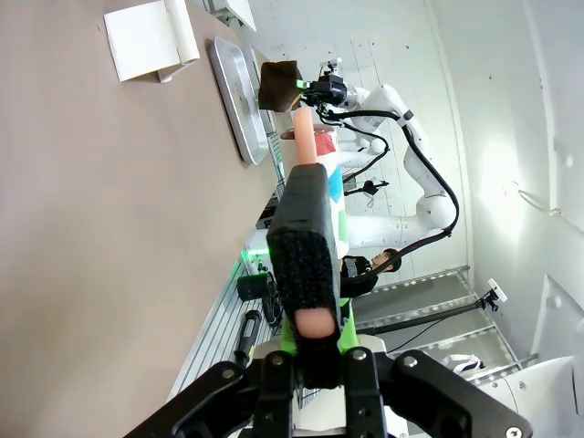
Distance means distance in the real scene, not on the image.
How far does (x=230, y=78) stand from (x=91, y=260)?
767mm

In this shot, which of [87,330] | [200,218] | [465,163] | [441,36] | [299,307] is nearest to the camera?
[299,307]

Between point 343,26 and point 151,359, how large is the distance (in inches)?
158.68

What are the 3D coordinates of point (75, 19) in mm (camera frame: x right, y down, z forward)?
(-253, -245, 251)

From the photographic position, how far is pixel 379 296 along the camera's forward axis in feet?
15.428

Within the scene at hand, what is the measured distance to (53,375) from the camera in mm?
187

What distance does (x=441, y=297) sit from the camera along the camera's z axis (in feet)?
13.781

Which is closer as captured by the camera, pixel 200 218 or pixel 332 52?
pixel 200 218

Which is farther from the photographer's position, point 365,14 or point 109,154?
point 365,14

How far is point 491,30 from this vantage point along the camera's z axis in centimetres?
210.5

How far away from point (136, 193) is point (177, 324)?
171 mm

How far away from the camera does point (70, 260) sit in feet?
0.785

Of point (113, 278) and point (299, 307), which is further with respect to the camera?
point (113, 278)

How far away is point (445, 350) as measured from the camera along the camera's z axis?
329.3 centimetres

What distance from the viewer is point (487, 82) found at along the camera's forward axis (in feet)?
8.299

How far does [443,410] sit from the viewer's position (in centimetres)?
7.8

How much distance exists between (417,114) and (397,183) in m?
0.896

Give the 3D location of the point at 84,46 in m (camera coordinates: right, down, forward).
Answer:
(-0.243, -0.215, 0.274)

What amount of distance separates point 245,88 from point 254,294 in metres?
0.682

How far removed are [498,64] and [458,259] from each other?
2.864 meters

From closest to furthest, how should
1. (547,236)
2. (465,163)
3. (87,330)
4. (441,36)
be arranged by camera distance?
(87,330) → (547,236) → (441,36) → (465,163)

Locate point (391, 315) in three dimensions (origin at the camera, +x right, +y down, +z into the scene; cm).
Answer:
(124.8, 106.7, 424.7)

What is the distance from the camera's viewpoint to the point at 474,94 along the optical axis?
2.888 meters
